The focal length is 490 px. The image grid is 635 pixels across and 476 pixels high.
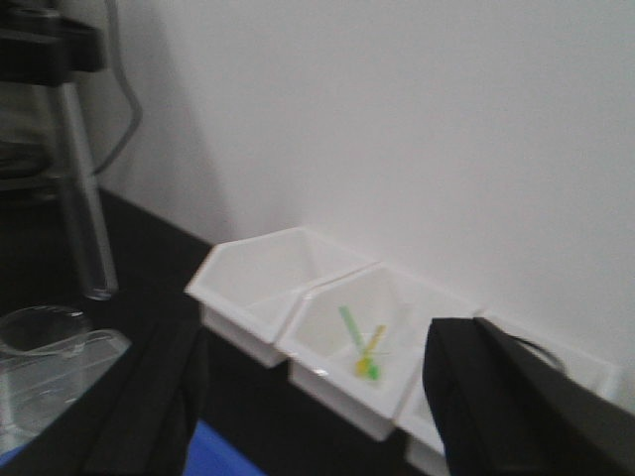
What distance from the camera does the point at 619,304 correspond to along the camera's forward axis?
1.839 feet

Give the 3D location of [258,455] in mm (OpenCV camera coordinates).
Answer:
(-57, 235, 500)

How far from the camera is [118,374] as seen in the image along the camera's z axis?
0.090 m

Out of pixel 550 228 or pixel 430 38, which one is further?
pixel 430 38

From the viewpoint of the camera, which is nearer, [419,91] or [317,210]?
[419,91]

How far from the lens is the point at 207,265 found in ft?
2.212

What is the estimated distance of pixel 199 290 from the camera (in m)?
0.665

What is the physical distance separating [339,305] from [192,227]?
0.468 metres

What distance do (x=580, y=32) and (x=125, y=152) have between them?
0.905 metres

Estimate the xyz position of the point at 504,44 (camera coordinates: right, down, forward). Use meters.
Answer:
(0.230, -0.218, 0.601)

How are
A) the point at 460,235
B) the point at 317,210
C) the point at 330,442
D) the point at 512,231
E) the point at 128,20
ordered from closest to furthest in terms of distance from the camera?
the point at 330,442 < the point at 512,231 < the point at 460,235 < the point at 317,210 < the point at 128,20

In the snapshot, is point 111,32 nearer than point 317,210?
No

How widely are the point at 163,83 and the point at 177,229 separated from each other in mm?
297

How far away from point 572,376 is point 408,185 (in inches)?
12.30

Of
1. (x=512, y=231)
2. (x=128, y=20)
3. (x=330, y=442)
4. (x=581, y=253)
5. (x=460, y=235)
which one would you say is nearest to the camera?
(x=330, y=442)

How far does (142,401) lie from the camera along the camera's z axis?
3.29 inches

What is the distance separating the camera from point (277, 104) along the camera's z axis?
824 mm

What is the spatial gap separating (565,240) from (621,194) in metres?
0.078

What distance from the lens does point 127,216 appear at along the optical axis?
3.460ft

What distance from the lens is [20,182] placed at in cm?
97.6

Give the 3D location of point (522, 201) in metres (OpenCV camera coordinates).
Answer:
(0.256, -0.026, 0.611)

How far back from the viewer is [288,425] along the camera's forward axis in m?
0.547

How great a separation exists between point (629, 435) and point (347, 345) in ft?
2.065
